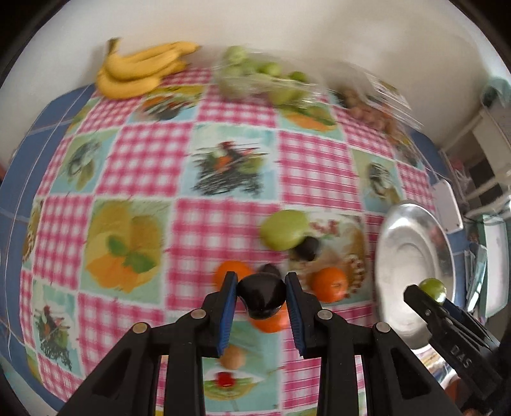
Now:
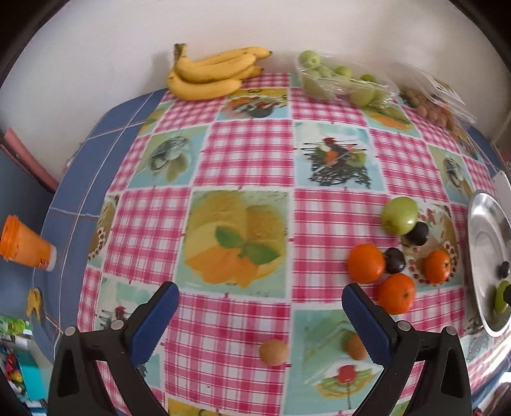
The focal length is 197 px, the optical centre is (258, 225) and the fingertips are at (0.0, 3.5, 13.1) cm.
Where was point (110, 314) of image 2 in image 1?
[40, 313]
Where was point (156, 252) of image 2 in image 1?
[67, 257]
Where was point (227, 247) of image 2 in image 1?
[115, 255]
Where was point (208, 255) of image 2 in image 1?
[101, 262]
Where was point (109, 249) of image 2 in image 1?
[36, 253]
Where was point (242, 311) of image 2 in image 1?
[128, 313]
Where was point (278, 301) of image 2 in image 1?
[154, 307]
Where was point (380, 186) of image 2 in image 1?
[272, 195]
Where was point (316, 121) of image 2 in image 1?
[219, 123]
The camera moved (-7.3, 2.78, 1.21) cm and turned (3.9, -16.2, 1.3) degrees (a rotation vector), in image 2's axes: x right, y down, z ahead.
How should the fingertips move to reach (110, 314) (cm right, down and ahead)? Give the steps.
In image 1: (40, 313)
Lens distortion: too large to triangulate
Estimated depth ≈ 17.8 cm
Right of the camera ≈ -19.0 cm
Down from the camera ≈ 11.3 cm
Offset = (right, down, depth) - fingertips = (-19.0, 11.3, 17.8) - (0.0, 3.5, 13.1) = (-19.0, 7.8, 4.7) cm
Between the fingers? no
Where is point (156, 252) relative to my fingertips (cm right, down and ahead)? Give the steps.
In image 1: (67, 257)
Lens distortion: too large to triangulate
Estimated depth ≈ 20.7 cm
Right of the camera ≈ -12.0 cm
Down from the camera ≈ 3.2 cm
Offset = (right, down, depth) - fingertips = (-12.0, 3.2, 20.7) - (0.0, 3.5, 13.1) = (-12.0, -0.3, 7.6) cm
Between the fingers? no
